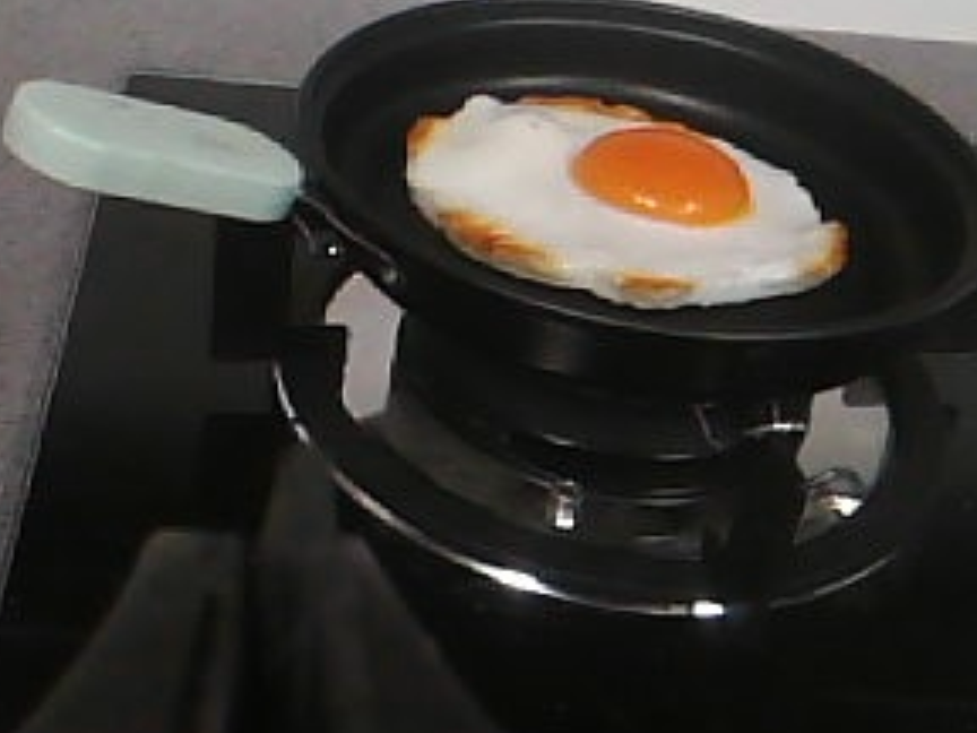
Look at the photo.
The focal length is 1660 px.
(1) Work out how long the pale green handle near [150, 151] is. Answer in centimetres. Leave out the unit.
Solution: 6.4
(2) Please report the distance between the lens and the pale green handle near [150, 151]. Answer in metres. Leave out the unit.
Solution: 0.327
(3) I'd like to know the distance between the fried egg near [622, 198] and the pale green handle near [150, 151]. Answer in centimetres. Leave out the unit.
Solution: 13.2
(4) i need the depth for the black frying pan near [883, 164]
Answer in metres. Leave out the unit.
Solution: 0.441
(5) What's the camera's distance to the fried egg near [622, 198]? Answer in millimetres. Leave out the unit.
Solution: 402
